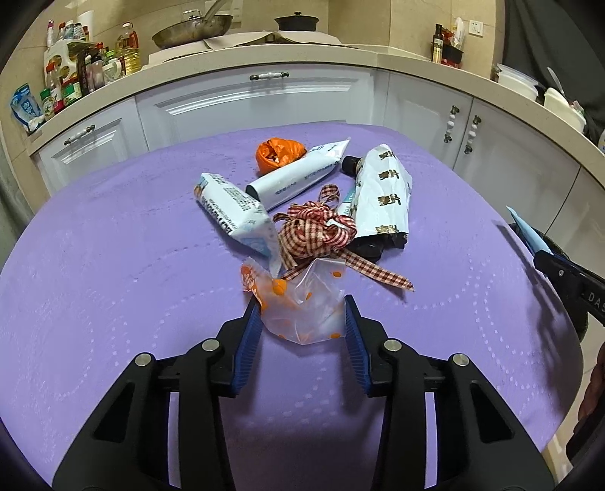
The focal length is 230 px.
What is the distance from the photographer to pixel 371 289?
0.481 feet

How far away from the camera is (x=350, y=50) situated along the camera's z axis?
0.560 meters

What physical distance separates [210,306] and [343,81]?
817 millimetres

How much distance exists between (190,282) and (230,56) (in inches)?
24.92

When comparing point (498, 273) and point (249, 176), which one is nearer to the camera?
point (498, 273)

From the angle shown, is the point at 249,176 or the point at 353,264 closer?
the point at 353,264

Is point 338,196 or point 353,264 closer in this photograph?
point 353,264

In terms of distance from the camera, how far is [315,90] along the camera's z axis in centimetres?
64.6

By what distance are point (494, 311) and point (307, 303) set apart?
143 millimetres

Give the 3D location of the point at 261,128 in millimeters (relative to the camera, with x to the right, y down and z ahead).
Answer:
(-74, -198, 362)

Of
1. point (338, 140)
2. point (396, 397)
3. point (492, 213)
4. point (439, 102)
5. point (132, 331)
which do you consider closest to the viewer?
point (396, 397)

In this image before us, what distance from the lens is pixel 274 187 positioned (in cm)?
18.9

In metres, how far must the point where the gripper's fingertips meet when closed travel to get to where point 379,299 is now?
0.049

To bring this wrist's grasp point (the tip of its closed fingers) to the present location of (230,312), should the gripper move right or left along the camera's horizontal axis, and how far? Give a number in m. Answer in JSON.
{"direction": "left", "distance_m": 0.045}

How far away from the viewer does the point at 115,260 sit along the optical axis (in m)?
0.159

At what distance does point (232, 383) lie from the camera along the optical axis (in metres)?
0.061

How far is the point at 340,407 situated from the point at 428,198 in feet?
0.692

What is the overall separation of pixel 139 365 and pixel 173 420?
2.35 inches

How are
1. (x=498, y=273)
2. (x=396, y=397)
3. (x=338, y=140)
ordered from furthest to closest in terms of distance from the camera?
1. (x=338, y=140)
2. (x=498, y=273)
3. (x=396, y=397)

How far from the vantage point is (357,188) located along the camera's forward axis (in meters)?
0.183

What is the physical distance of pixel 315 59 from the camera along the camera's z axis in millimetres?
553

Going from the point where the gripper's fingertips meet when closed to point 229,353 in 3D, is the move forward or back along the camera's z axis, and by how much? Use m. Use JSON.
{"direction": "back", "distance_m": 0.056}

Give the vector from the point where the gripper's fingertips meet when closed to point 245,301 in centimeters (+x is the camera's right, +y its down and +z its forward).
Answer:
(-3.6, 0.1, 0.9)

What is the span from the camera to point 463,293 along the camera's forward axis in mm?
139

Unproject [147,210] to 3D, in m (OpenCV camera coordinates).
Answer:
(-0.169, -0.037, 0.208)

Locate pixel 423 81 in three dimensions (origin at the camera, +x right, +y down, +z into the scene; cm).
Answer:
(36.5, -50.1, 51.6)

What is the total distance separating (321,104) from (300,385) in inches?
31.69
